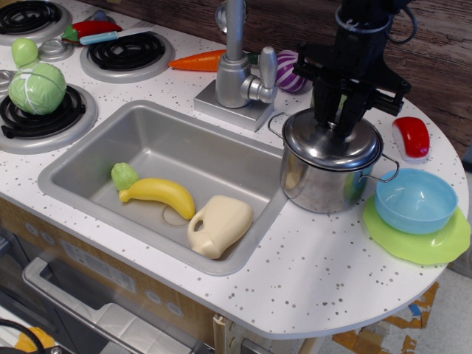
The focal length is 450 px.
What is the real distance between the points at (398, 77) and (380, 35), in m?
0.037
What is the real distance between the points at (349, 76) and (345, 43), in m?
0.028
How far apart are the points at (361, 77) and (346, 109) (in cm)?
3.3
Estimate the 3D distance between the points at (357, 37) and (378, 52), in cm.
4.0
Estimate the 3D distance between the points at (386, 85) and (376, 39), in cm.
3.6
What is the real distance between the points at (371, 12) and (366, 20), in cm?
0.8
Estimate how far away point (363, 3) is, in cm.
32.0
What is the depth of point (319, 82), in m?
0.385
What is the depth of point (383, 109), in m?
0.375
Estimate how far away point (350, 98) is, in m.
0.376
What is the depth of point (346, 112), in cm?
38.9
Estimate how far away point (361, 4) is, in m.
0.321
